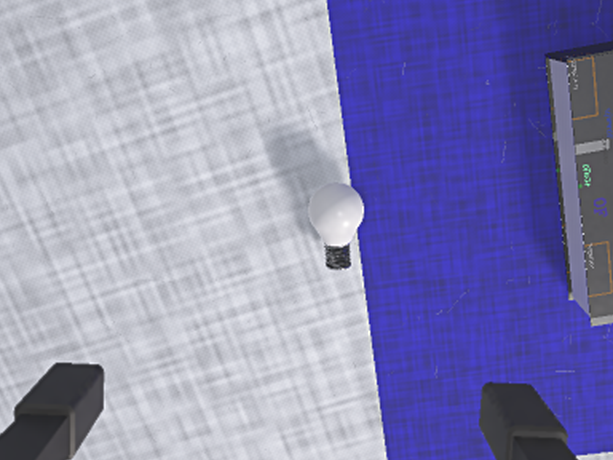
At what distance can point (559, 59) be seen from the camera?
32.0 centimetres

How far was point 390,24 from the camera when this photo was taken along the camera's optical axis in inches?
13.20

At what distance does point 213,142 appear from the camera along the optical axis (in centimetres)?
35.7

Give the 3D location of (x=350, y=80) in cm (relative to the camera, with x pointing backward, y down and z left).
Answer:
(-34.5, -7.7, -2.3)

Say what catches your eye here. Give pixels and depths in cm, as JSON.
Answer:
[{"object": "bulb", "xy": [336, 221], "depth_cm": 34.0}]

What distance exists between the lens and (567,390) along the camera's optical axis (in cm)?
40.4

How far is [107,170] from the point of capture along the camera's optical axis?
36.2 cm

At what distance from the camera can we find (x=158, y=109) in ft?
1.151

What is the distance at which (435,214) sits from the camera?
36.9 centimetres

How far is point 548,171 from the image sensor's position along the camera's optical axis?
360 millimetres
